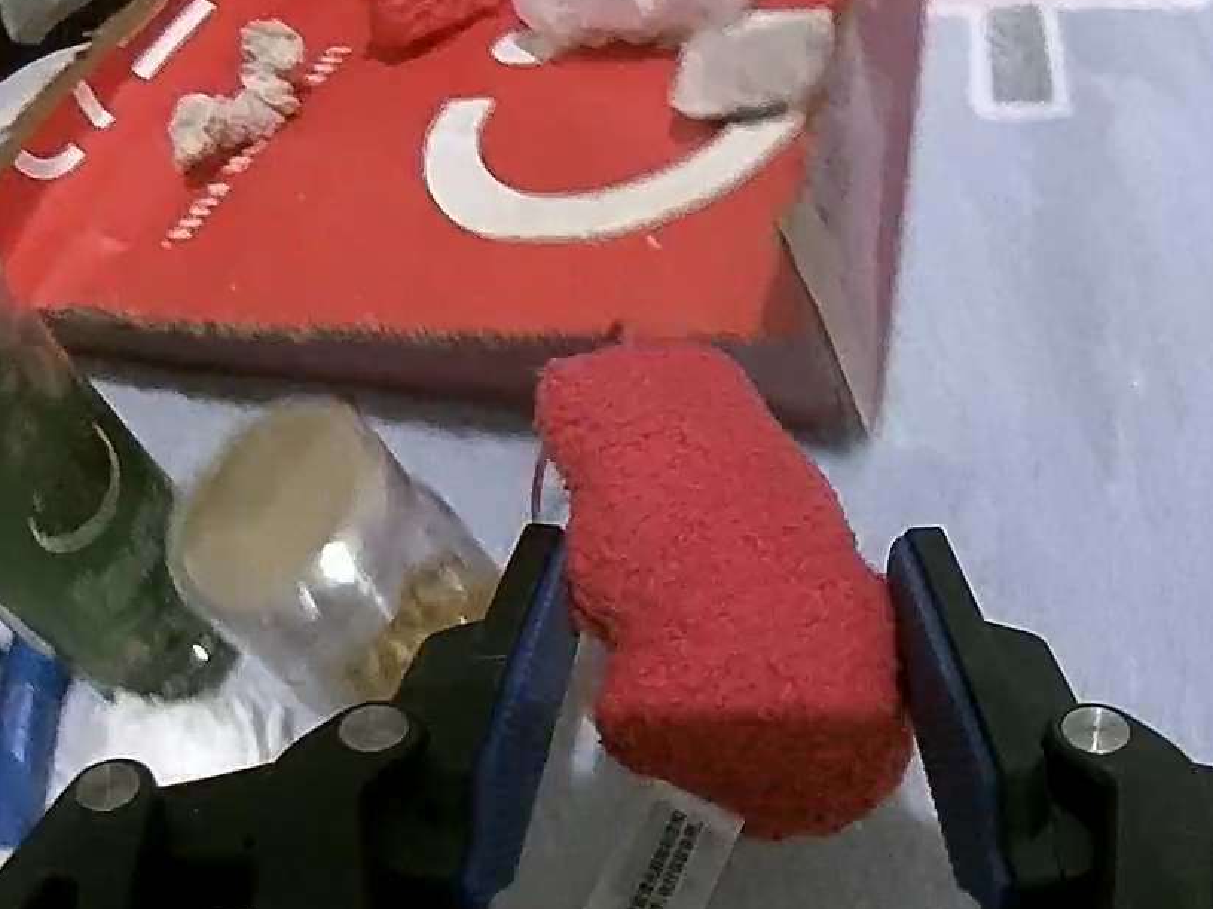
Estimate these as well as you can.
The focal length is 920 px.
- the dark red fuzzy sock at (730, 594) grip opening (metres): 0.035
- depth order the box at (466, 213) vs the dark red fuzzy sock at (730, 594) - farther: box
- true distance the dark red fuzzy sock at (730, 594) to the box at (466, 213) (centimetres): 20.8
